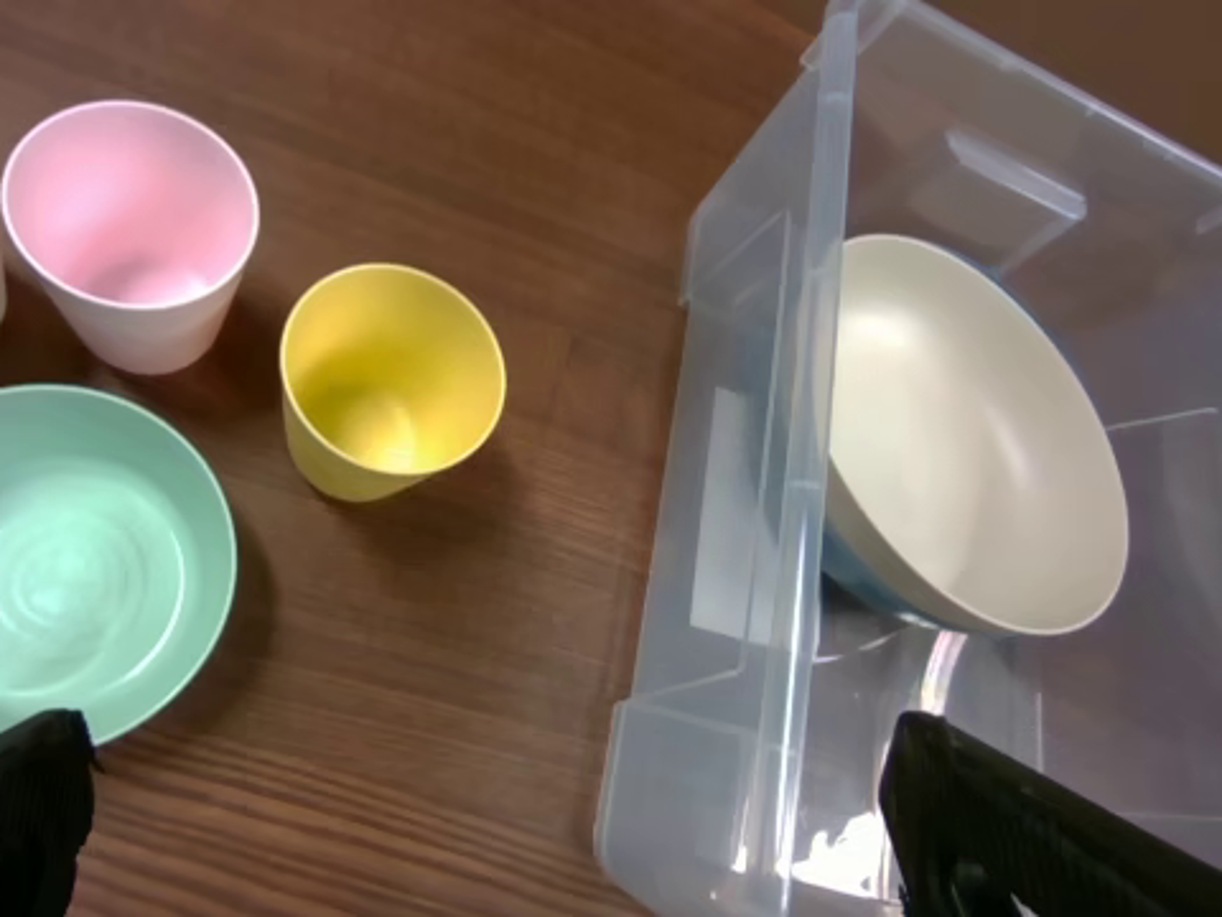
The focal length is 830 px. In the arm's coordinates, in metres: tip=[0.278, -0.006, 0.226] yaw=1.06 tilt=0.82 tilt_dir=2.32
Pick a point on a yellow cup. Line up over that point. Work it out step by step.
Yellow cup: pixel (393, 357)
Going straight down, the gripper lands at: (287, 734)
Gap right in the picture ≈ 0.027 m
Gap up in the picture ≈ 0.146 m
Picture right, in the arm's axes = (cos(yaw), sin(yaw)) = (cos(1.06), sin(1.06)) = (0.489, 0.872)
Picture up, in the arm's axes = (-sin(yaw), cos(yaw)) = (-0.872, 0.489)
Move = gap right * picture right + gap up * picture up = 0.027 * (0.489, 0.872) + 0.146 * (-0.872, 0.489) = (-0.114, 0.095) m
New position = tip + move = (0.278, -0.006) + (-0.114, 0.095) = (0.164, 0.089) m
Length of the move = sqrt((-0.114)^2 + 0.095^2) = 0.148 m
Lined up to begin with (within 0.02 m)? 0.148 >= 0.02, so no
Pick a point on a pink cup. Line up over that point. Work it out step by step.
Pink cup: pixel (131, 202)
Going straight down, the gripper lands at: (287, 734)
Gap right in the picture ≈ -0.078 m
Gap up in the picture ≈ 0.190 m
Picture right, in the arm's axes = (cos(yaw), sin(yaw)) = (cos(1.06), sin(1.06)) = (0.489, 0.872)
Picture up, in the arm's axes = (-sin(yaw), cos(yaw)) = (-0.872, 0.489)
Move = gap right * picture right + gap up * picture up = -0.078 * (0.489, 0.872) + 0.190 * (-0.872, 0.489) = (-0.204, 0.025) m
New position = tip + move = (0.278, -0.006) + (-0.204, 0.025) = (0.074, 0.019) m
Length of the move = sqrt((-0.204)^2 + 0.025^2) = 0.206 m
Lined up to begin with (within 0.02 m)? 0.206 >= 0.02, so no
